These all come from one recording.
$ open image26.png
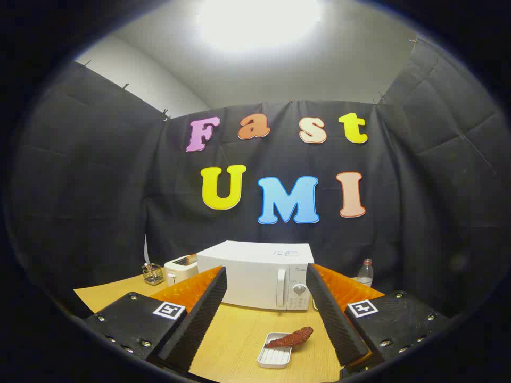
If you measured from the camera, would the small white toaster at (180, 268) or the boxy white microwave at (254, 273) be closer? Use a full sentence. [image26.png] Of the small white toaster at (180, 268) and the boxy white microwave at (254, 273), the lower depth value goes to the boxy white microwave.
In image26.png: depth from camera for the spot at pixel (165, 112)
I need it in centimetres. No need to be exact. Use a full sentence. The z-distance from the camera to the spot at pixel (165, 112) is 135 cm.
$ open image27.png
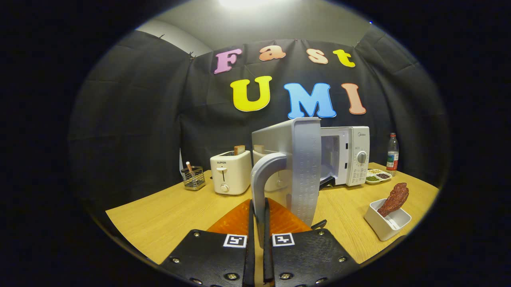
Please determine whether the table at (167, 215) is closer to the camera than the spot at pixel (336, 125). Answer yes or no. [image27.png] yes
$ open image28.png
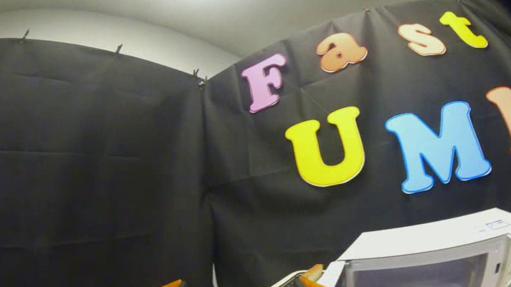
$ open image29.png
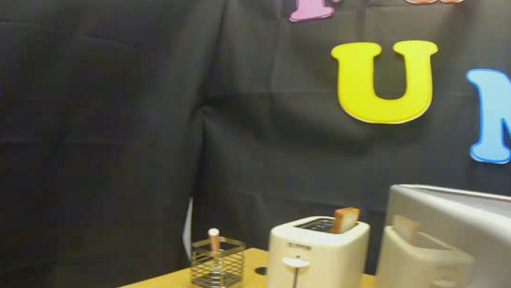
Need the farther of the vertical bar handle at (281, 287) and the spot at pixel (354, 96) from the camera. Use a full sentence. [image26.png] Between the vertical bar handle at (281, 287) and the spot at pixel (354, 96), the object deeper in the scene is the spot at pixel (354, 96).
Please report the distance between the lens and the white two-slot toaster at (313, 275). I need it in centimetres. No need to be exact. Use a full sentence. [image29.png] The white two-slot toaster at (313, 275) is at a depth of 37 cm.
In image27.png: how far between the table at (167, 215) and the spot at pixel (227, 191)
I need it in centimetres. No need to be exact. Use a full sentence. Taking depth into account, the table at (167, 215) and the spot at pixel (227, 191) are 24 cm apart.
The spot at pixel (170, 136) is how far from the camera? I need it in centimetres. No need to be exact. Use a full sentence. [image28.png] The spot at pixel (170, 136) appears at a camera distance of 109 cm.
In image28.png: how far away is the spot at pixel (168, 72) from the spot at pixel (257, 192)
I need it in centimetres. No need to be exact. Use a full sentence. As the crow flies, the spot at pixel (257, 192) to the spot at pixel (168, 72) is 97 cm.
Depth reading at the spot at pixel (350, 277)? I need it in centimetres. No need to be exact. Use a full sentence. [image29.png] The distance between the lens and the spot at pixel (350, 277) is 39 cm.
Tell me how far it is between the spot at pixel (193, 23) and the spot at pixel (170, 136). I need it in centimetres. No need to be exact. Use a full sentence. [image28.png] Measured point to point, the spot at pixel (193, 23) and the spot at pixel (170, 136) are 199 cm apart.
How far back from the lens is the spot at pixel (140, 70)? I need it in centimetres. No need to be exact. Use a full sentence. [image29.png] Along the camera's viewing axis, the spot at pixel (140, 70) is 93 cm out.
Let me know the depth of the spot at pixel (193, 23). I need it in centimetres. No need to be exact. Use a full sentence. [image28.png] The camera is separated from the spot at pixel (193, 23) by 229 cm.
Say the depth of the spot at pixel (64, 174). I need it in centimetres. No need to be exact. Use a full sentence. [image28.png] Measured from the camera, the spot at pixel (64, 174) is 67 cm away.
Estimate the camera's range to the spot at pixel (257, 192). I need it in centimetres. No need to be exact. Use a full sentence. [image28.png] The spot at pixel (257, 192) is at a depth of 98 cm.
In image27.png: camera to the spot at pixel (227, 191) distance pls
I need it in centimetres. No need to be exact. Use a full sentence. The spot at pixel (227, 191) is at a depth of 43 cm.
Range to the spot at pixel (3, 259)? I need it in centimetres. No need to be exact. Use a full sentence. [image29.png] Seen from the camera, the spot at pixel (3, 259) lies at a depth of 57 cm.
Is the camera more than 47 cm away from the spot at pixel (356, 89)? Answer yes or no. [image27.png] yes
